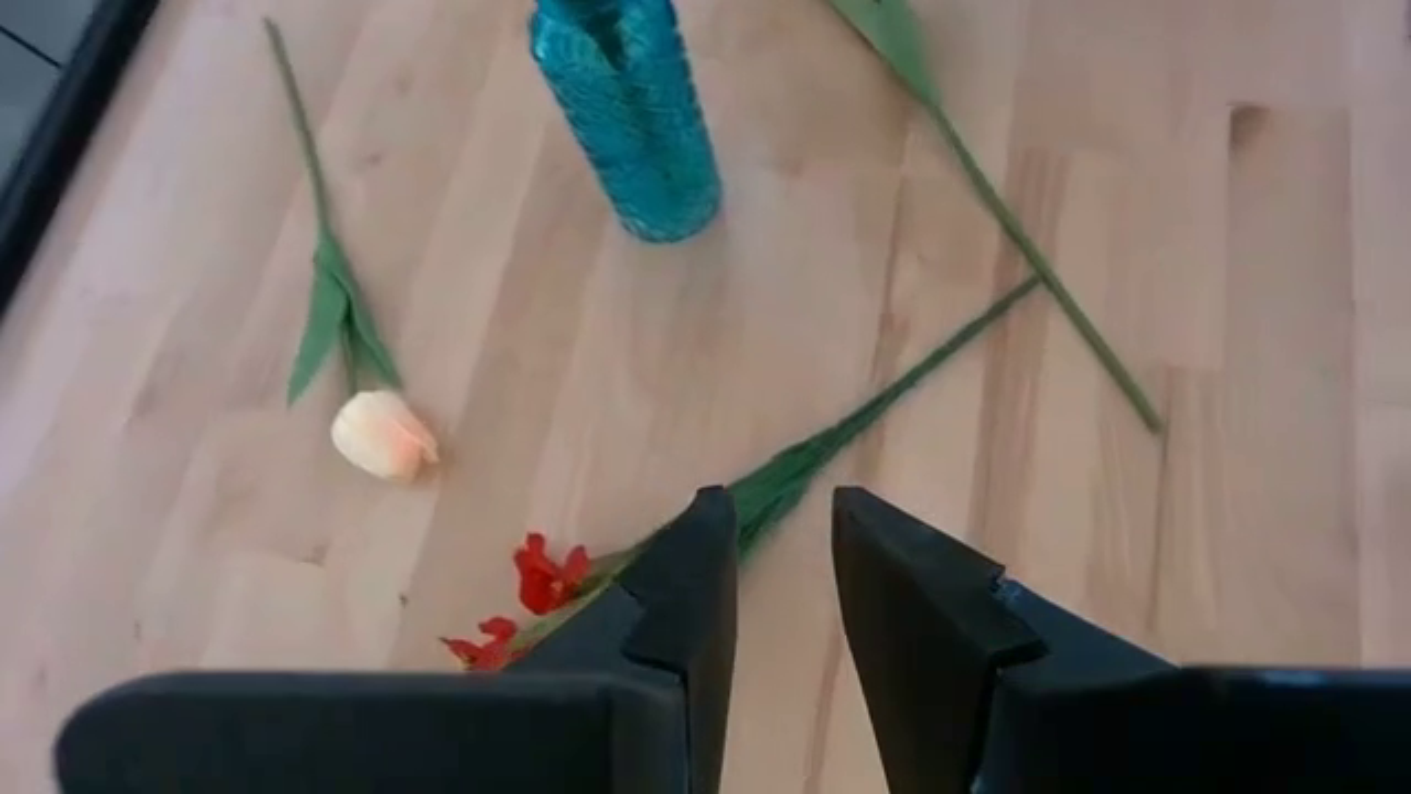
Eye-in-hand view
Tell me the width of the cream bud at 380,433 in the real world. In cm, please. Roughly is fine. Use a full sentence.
From the image, the width of the cream bud at 380,433 is estimated at 5 centimeters.

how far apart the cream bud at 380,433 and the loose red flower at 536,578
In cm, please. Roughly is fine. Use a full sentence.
The cream bud at 380,433 and the loose red flower at 536,578 sit about 10 centimeters from each other.

